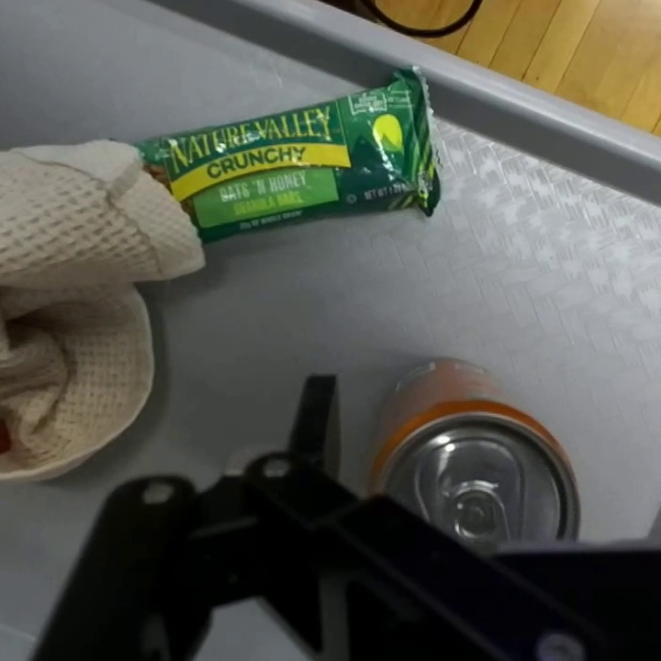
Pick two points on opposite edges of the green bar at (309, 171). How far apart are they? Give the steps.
Physical size: about 9.6 cm
Opposite edges: (182, 206), (431, 138)
Size in the image = sqrt((431 - 182)^2 + (206 - 138)^2) = 258 px
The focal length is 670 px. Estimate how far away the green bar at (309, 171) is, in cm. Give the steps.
Distance = focal length * physical size / size in the image = 670 * 9.6 / 258 = 24.9 cm
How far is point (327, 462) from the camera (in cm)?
12.3
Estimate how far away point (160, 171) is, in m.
0.245
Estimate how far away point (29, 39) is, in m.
0.270
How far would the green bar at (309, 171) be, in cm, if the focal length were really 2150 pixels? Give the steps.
Distance = focal length * physical size / size in the image = 2150 * 9.6 / 258 = 80.0 cm
